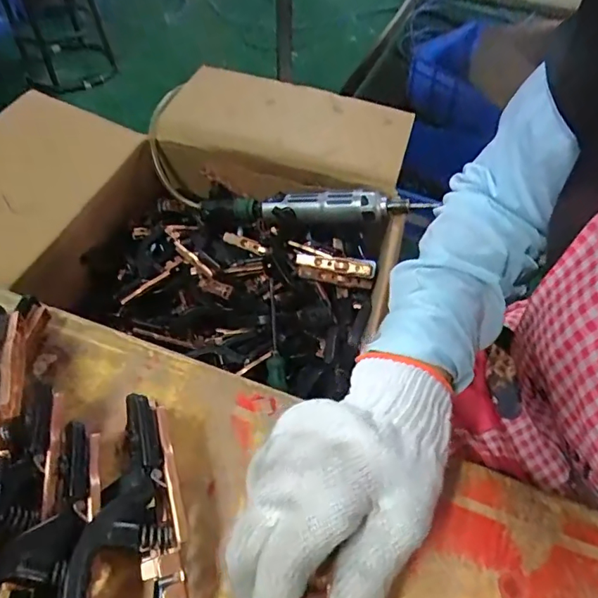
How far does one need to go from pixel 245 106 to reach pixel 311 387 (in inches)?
15.53

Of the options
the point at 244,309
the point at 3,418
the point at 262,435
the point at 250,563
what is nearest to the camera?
the point at 250,563

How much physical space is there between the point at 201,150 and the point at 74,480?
1.647 ft

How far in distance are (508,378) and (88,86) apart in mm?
2242

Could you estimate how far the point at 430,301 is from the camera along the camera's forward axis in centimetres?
28.9

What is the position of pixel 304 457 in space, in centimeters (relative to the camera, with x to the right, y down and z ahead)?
(0.3, 7.0, 21.6)

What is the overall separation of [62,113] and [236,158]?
0.805ft

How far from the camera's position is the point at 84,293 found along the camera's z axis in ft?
1.959

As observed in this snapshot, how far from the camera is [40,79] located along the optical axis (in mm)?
2178

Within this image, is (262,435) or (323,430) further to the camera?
(262,435)

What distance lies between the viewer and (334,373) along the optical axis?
53.3cm

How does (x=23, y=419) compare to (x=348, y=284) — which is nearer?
(x=23, y=419)

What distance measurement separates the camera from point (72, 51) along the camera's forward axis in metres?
2.171

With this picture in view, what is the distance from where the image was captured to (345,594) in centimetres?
19.8

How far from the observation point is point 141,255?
25.18 inches

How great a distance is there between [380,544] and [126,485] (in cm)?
14.0

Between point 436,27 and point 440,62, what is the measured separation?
0.522 metres

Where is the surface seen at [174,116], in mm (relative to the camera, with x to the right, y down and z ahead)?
(-165, -243, 649)

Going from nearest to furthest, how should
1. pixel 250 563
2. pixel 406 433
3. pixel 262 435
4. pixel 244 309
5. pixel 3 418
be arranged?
pixel 250 563 → pixel 406 433 → pixel 3 418 → pixel 262 435 → pixel 244 309

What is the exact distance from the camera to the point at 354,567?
0.205m

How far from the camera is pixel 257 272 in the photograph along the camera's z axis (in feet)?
2.106

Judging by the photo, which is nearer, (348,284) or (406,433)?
(406,433)

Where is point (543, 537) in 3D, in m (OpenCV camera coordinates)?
(0.136, 0.132, 0.271)
